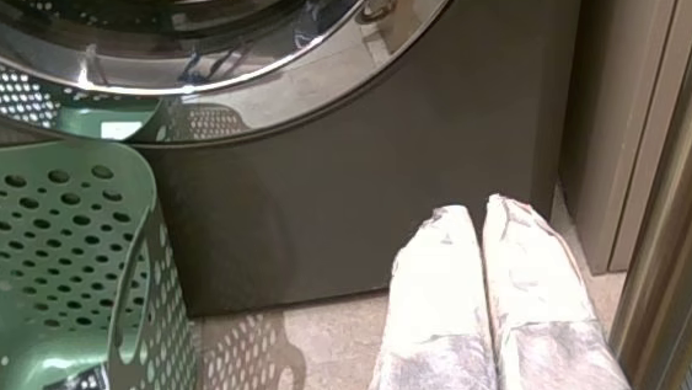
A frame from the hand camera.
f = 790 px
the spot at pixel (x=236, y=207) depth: 0.799 metres
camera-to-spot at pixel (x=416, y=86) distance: 0.704 metres
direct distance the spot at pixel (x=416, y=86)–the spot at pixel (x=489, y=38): 0.076 metres
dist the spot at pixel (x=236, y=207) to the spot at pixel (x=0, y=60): 0.248 metres
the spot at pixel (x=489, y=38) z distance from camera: 0.678 metres
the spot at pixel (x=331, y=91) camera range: 0.689 metres
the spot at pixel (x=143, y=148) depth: 0.737 metres
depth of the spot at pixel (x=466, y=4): 0.648 metres
